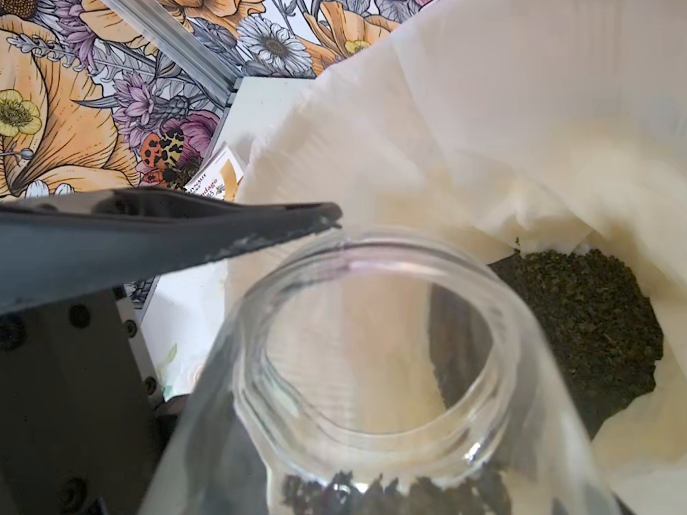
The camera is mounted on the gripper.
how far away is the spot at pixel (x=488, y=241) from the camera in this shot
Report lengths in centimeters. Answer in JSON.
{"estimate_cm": 38.9}
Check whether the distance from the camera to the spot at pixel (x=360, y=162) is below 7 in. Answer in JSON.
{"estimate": false}
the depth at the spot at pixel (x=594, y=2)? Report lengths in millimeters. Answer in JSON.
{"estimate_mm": 190}
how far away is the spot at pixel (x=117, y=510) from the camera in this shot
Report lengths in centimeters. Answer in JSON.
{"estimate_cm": 12.8}
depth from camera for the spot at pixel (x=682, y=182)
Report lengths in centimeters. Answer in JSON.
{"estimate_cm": 22.3}
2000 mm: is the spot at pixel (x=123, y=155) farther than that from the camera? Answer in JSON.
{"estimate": false}
